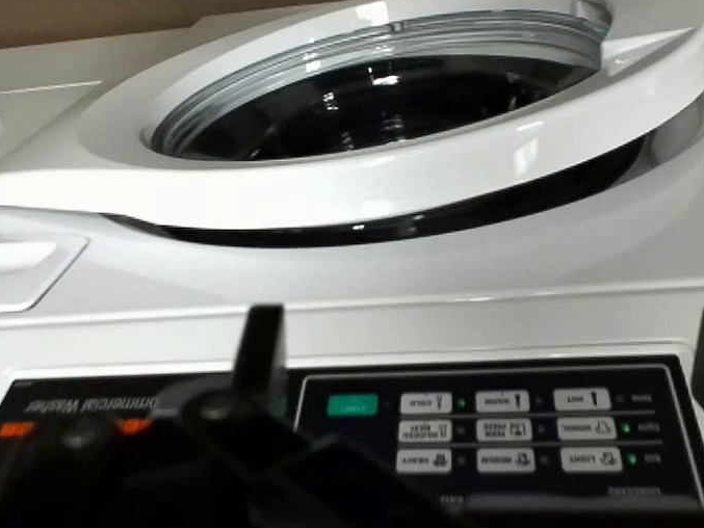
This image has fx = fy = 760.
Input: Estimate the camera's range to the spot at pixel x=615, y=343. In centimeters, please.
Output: Roughly 35.7 cm
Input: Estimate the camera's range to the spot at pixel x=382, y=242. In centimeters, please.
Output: Roughly 46.7 cm
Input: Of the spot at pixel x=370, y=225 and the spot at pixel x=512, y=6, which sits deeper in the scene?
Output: The spot at pixel x=512, y=6
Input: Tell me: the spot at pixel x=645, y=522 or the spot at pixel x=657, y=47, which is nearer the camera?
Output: The spot at pixel x=645, y=522
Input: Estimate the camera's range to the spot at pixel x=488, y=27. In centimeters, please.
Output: Roughly 77.2 cm
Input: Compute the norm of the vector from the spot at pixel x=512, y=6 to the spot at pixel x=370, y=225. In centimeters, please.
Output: Roughly 38.8 cm
